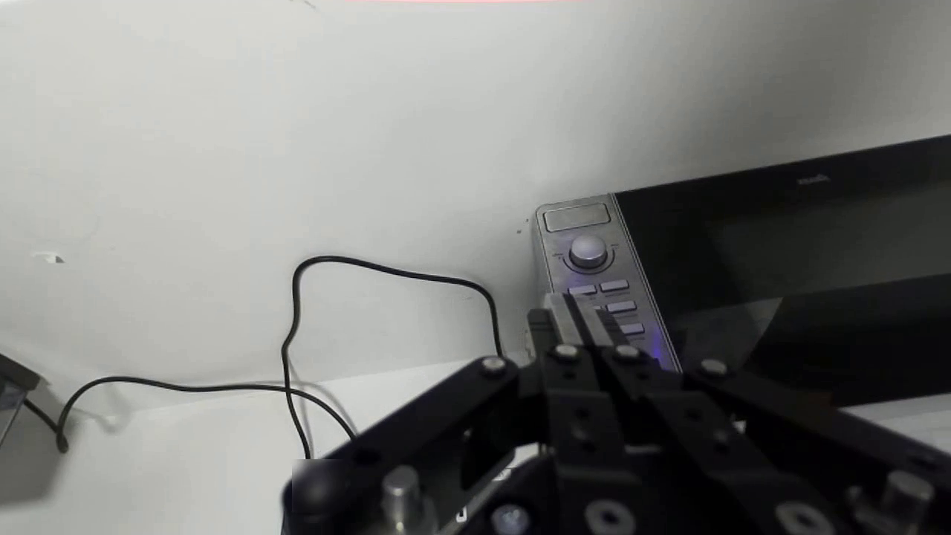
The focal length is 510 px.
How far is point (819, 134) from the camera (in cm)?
46.6
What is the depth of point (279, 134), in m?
0.431
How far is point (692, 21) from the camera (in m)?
0.382
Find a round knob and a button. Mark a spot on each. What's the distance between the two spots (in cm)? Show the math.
Round knob: pixel (589, 250), depth: about 43.9 cm
Button: pixel (632, 305), depth: about 40.9 cm
Offset across the image: about 5.3 cm
Depth offset = 43.9 - 40.9 = 3.0 cm
Straight-line distance = sqrt(offset across the image^2 + depth offset^2) = sqrt(5.3^2 + 3.0^2) = 6.1 cm
